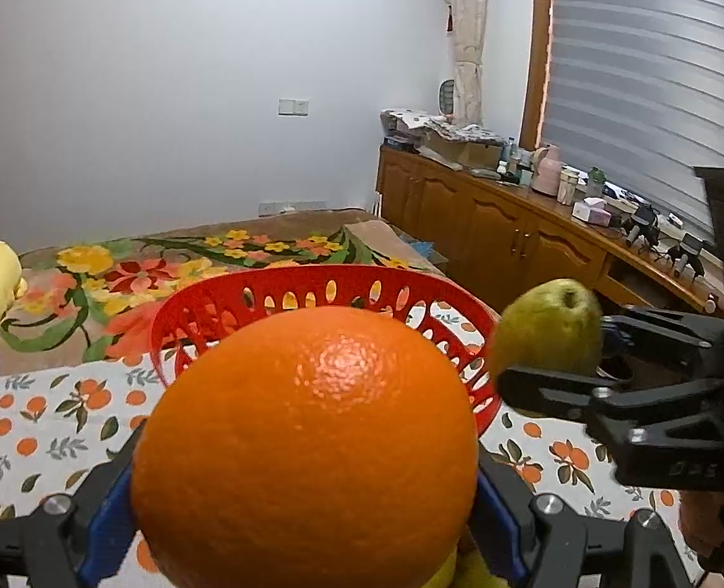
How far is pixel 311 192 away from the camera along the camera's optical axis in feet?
7.510

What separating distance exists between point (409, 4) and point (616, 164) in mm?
1542

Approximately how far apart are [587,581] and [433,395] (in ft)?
0.920

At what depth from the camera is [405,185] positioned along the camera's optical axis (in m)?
2.206

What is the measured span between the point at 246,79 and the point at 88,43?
86.6 cm

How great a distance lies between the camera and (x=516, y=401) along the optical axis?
0.154m

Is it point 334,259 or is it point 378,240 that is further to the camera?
point 378,240

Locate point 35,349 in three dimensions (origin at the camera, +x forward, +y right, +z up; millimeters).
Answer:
(613, -699, -111)

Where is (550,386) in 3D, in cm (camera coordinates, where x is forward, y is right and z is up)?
(14.3, 7.9, -3.6)

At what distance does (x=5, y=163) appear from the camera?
1.245 metres

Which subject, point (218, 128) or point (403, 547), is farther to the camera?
point (218, 128)

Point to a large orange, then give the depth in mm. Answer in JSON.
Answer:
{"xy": [302, 467], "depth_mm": 57}

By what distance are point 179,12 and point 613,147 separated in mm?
2198

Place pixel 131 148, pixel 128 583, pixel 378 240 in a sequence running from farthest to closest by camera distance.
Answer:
pixel 131 148
pixel 378 240
pixel 128 583

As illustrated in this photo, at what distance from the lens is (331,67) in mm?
1950

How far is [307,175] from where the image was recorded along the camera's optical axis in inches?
87.46

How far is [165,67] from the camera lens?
151.0 cm

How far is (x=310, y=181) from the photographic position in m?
2.255
